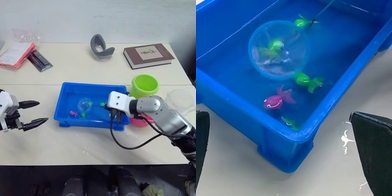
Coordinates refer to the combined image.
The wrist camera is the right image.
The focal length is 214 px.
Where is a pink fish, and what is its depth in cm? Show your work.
Pixel: (277, 100)
Opposite edges: (264, 103), (290, 94)
Size in the image = √((290 - 264)² + (103 - 94)²) = 28 px
Physical size ≈ 3.2 cm
Distance from the camera = focal length · physical size / size in the image = 214 · 3.2 / 28 = 24.5 cm
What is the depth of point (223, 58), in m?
0.276
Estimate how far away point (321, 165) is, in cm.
22.2
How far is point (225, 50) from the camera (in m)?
0.278
